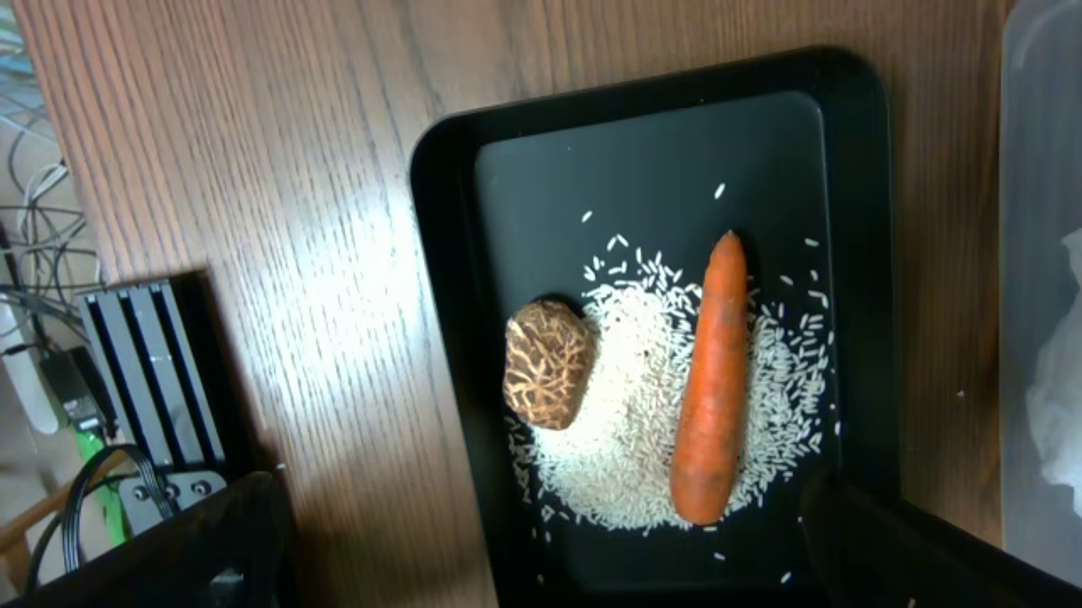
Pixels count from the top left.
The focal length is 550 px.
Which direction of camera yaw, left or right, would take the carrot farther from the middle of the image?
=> left
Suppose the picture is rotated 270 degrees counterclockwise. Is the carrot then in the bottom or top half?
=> bottom
